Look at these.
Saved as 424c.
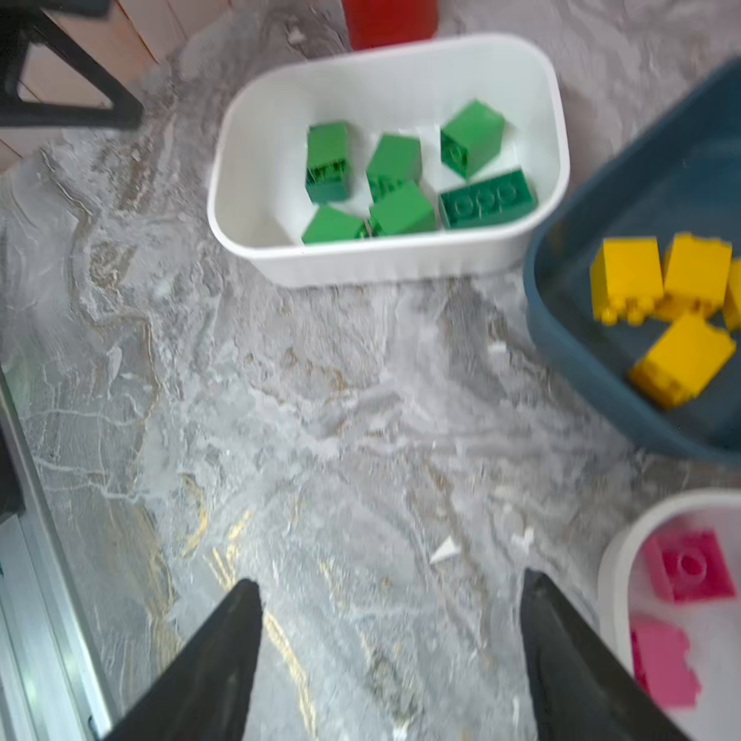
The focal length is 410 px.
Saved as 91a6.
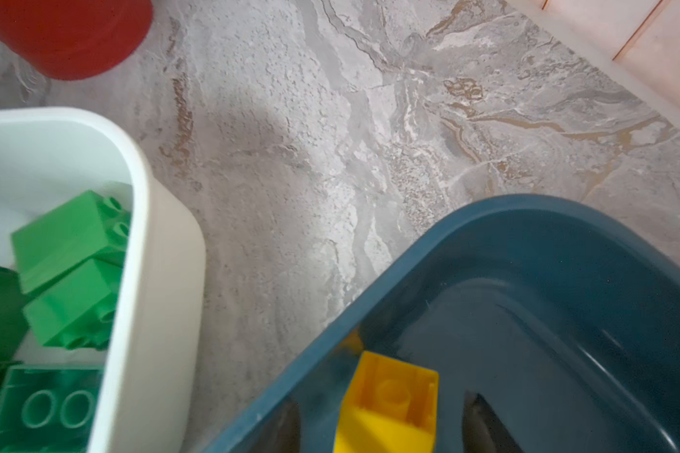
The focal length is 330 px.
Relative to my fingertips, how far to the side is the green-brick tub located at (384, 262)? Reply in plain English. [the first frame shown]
I'd say 0.2 centimetres right.

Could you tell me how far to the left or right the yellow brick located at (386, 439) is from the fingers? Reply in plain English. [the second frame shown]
Estimate: 0.5 centimetres right.

